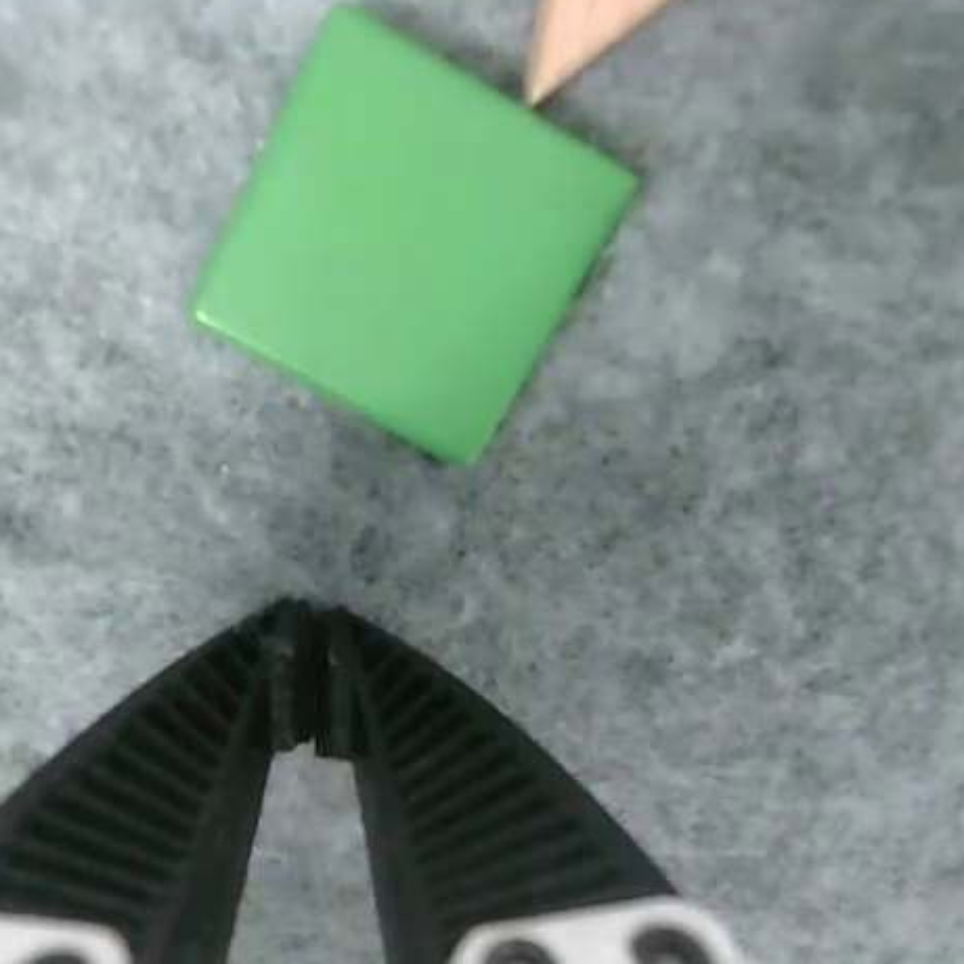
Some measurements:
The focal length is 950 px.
What's the depth to the green square in centimeters? 9.5
From this photo, how wide is the green square in centimeters? 3.5
